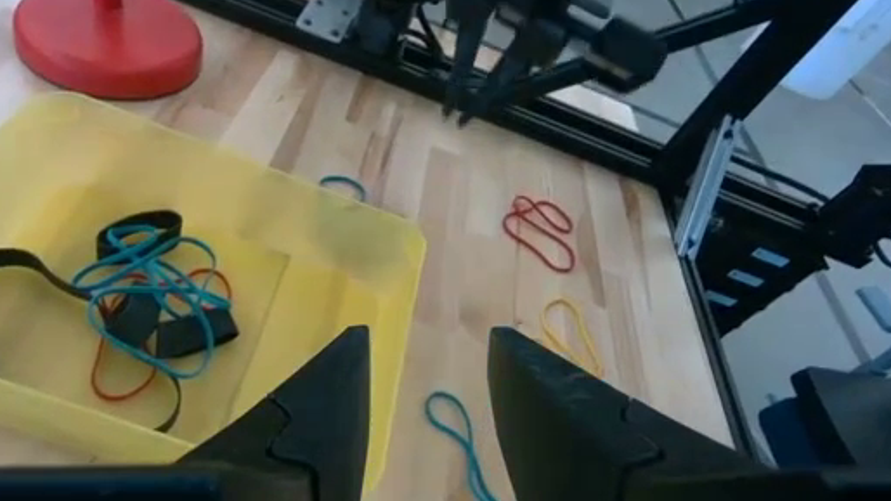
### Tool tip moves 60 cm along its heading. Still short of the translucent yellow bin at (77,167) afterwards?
No.

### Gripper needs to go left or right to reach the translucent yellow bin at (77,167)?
Left.

